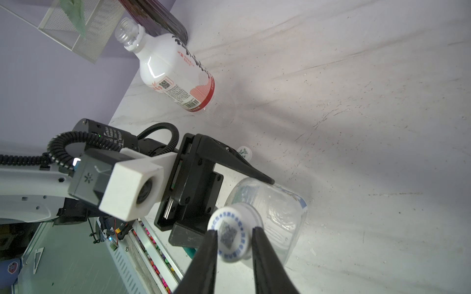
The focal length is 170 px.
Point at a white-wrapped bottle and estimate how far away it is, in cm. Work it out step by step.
Pixel: (172, 71)
Opposite edges: (155, 90), (193, 55)
Size in the image = √((193 - 155)² + (90 - 55)²) = 52 px
Physical size ≈ 7.0 cm
Depth = focal length · physical size / size in the image = 170 · 7.0 / 52 = 22.9 cm
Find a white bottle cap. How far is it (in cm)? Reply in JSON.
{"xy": [234, 219], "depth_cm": 9.8}
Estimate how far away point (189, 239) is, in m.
0.162
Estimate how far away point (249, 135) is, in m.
0.335
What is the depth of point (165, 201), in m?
0.179
